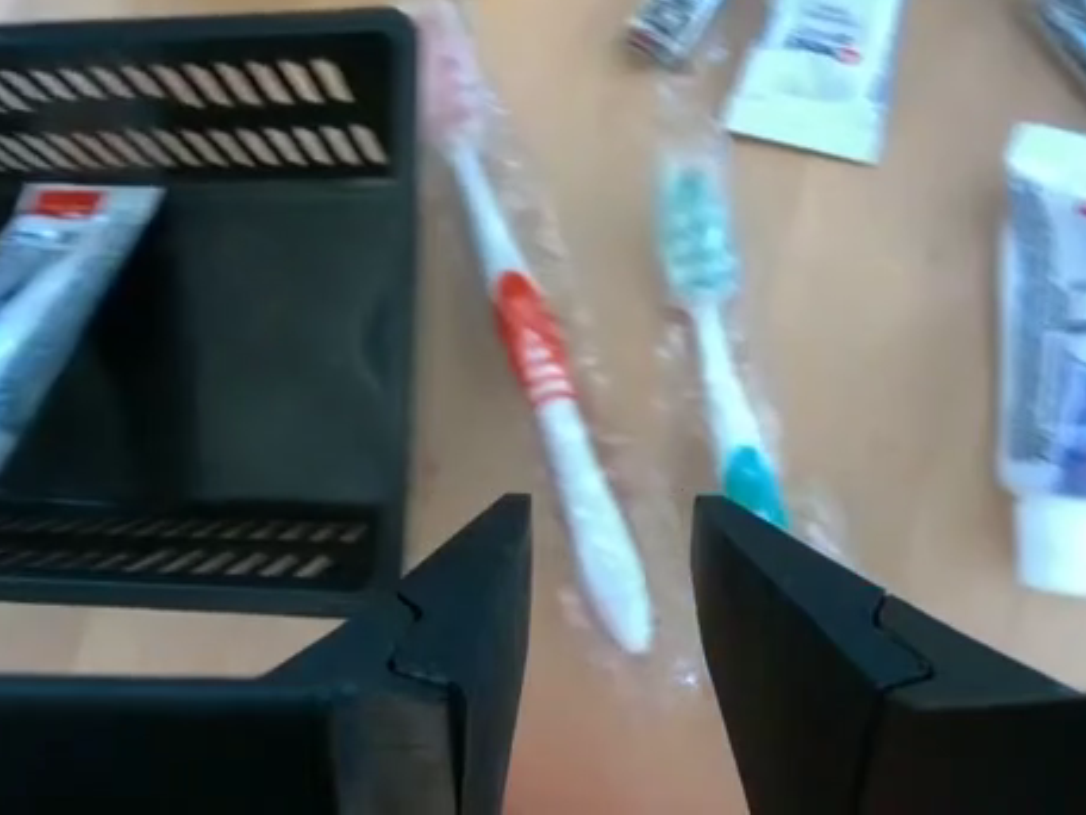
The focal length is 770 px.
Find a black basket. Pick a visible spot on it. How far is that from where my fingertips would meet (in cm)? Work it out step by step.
Where the fingertips would meet: at (609, 528), depth ~ 11.0 cm
Black basket: at (194, 492), depth ~ 19.6 cm
Forward = object depth - fingertip depth = 19.6 - 11.0 = 8.6 cm
Right of the fingertips ~ -9.8 cm
Down from the fingertips ~ 0.6 cm
Straight-line distance = sqrt(forward**2 + right**2 + down**2) = sqrt(8.6**2 + (-9.8)**2 + 0.6**2) = 13.1 cm
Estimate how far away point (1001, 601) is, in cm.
17.6
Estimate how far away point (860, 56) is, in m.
0.182
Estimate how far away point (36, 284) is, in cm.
17.5
